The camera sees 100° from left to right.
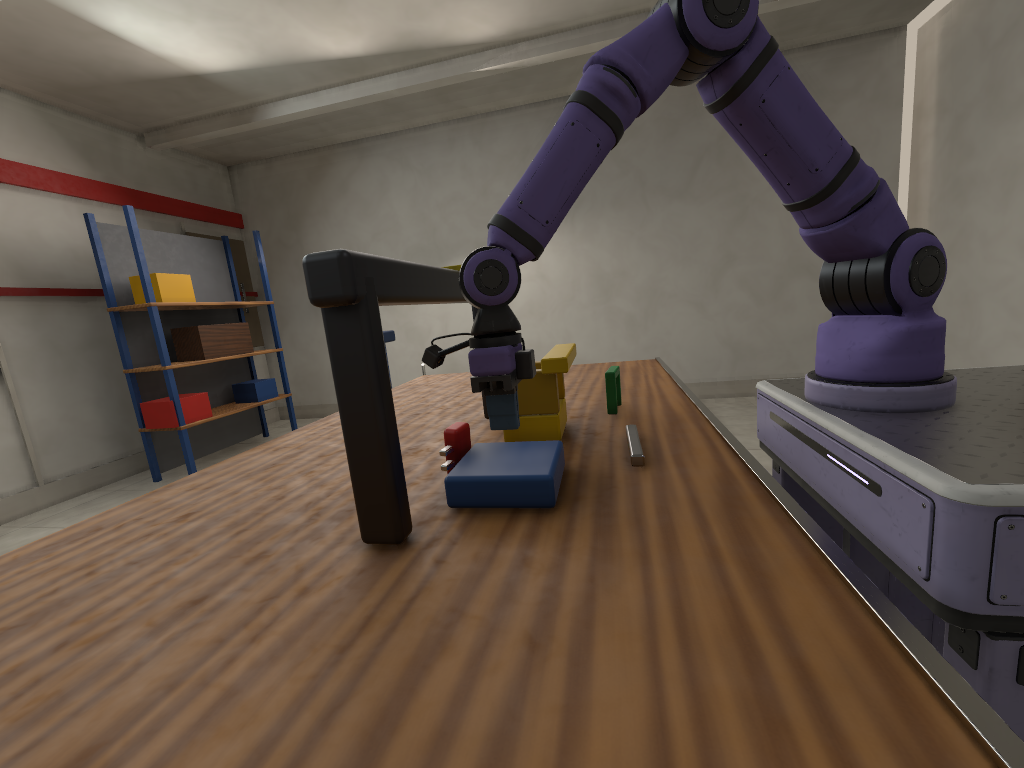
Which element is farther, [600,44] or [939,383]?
[600,44]

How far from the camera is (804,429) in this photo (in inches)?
27.75

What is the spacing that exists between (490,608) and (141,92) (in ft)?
16.48

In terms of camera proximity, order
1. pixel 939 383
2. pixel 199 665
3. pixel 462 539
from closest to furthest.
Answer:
pixel 199 665 → pixel 462 539 → pixel 939 383

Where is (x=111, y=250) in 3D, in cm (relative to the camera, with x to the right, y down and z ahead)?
(-323.9, -108.0, 347.1)

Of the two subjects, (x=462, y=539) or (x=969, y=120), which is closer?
(x=462, y=539)

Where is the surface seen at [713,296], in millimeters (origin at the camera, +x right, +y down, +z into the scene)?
(2051, -891, 4369)

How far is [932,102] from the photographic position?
375.9 cm

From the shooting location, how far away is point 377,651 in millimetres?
370

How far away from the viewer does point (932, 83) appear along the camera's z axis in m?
3.75

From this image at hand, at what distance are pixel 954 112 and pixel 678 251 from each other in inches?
90.62

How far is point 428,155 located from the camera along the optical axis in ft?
15.36

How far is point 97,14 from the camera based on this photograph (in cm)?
263.7

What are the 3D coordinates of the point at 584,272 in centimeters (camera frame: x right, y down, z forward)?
(77.4, -119.0, 458.1)

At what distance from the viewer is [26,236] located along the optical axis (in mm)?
3339

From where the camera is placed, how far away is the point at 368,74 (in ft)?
11.72

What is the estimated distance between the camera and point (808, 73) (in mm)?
3858

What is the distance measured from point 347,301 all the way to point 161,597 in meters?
0.39

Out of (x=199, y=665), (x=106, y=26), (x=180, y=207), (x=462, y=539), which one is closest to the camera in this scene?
(x=199, y=665)

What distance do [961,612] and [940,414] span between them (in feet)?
0.99

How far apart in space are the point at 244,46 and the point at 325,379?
11.171 ft

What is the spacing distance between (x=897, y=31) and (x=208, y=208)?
6.90 metres

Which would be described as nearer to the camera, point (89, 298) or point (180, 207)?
point (89, 298)
